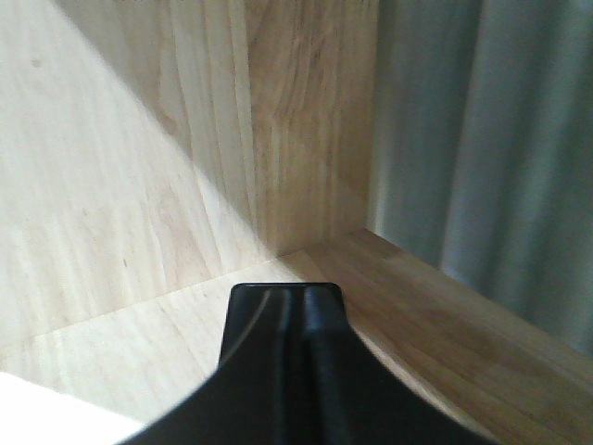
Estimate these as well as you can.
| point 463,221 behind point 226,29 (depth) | 12.7 centimeters |
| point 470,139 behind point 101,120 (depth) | 12.6 centimeters |
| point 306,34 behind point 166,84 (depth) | 4.1 centimeters |
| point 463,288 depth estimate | 32.8 centimeters |
